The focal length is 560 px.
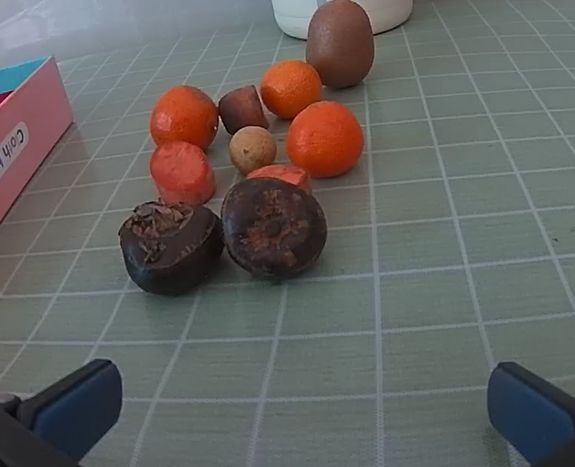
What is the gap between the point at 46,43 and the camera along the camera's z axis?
0.619 meters

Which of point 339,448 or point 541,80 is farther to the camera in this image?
point 541,80

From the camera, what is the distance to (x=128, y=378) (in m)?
0.197

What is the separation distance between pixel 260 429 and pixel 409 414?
46mm

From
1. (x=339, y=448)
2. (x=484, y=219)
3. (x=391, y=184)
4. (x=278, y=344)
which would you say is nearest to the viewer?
(x=339, y=448)

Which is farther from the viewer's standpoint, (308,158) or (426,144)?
(426,144)

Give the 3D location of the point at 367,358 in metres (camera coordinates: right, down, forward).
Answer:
(0.027, 0.042, 0.187)

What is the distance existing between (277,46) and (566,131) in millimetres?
275

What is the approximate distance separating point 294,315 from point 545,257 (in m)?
0.103

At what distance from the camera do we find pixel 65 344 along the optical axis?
21.9 cm

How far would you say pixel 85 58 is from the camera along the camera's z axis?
57.0cm

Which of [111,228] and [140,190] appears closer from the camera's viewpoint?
[111,228]

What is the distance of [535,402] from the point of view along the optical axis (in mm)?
101

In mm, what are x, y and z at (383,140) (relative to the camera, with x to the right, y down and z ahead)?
(53, -52, 311)

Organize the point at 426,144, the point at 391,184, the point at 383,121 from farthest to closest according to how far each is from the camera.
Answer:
the point at 383,121
the point at 426,144
the point at 391,184

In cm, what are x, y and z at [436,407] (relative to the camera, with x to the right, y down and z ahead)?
(4.5, 5.3, 16.4)

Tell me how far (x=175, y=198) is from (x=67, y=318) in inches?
3.31

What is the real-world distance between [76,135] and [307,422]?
316 millimetres

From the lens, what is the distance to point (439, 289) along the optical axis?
20.9cm

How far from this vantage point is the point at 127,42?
611mm

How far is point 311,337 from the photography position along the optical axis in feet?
0.657

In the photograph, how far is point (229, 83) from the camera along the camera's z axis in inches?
16.83

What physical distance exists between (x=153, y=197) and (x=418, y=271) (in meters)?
0.155
